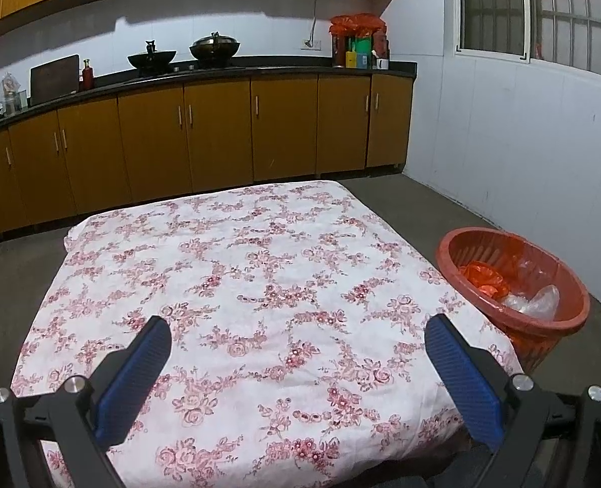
How far into the scene is point [497, 76], counting from the camera (m)? 1.27 meters.
distance from point [480, 362] to point [474, 168] (m)? 1.91 meters.
What's the depth of point [401, 90] in this frame (m)? 1.90 meters.
How far off is point [474, 168] from whoever took this picture (m)? 1.63 meters.
Estimate the real-world distance between point [232, 310] and point [477, 162]. Measure in m. 1.78 meters.
Tell me the distance from the viewpoint to point [364, 145]. Measure in m. 2.03 meters.
Point [477, 162] is less than 3 meters from camera, true? Yep.
From the camera, how far is point [480, 362] (m)? 0.08 meters.
